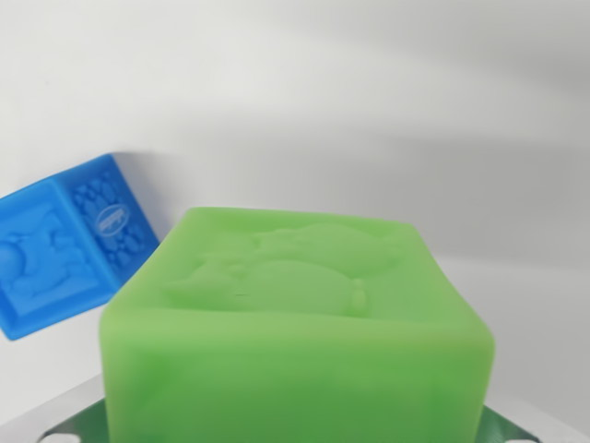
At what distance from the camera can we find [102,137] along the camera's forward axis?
0.216 metres

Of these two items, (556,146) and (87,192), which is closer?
(87,192)

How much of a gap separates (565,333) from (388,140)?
0.448ft

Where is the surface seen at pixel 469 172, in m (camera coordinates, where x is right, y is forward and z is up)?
(0.078, 0.217, 0.024)

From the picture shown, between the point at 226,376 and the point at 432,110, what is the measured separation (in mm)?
173

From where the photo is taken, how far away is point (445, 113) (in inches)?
8.25

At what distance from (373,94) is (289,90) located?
3.7 cm

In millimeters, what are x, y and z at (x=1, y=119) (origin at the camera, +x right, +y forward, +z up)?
(-137, 215, 47)

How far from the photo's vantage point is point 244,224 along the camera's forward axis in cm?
9.6

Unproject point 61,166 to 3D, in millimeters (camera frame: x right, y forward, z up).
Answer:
(-113, 220, 26)

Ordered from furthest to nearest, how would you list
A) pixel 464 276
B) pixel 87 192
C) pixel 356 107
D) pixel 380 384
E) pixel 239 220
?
pixel 464 276 > pixel 356 107 > pixel 87 192 > pixel 239 220 > pixel 380 384

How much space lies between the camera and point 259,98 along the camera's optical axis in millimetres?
209

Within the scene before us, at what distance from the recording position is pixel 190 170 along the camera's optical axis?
0.219 m

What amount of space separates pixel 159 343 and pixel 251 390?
0.049 feet

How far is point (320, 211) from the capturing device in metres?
0.223

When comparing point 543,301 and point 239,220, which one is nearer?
point 239,220

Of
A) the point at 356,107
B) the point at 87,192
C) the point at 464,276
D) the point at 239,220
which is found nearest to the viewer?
the point at 239,220

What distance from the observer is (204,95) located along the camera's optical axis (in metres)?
0.210

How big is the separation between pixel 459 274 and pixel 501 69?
0.096 meters

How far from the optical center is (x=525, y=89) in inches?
8.12

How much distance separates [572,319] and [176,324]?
23.4 cm

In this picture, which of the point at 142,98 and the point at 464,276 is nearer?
the point at 142,98

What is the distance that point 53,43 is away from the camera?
20.5cm
